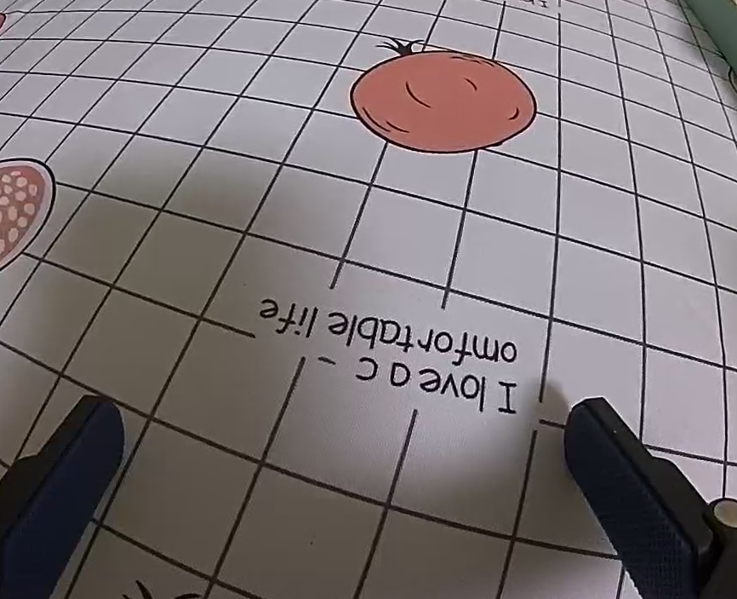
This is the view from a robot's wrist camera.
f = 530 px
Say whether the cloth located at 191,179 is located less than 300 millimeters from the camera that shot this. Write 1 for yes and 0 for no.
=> 1
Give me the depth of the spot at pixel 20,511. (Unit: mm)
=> 64 millimeters
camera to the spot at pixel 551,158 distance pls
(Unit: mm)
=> 166 millimeters
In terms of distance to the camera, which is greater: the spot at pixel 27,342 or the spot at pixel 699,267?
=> the spot at pixel 699,267
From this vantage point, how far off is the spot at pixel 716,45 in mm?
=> 230 millimeters
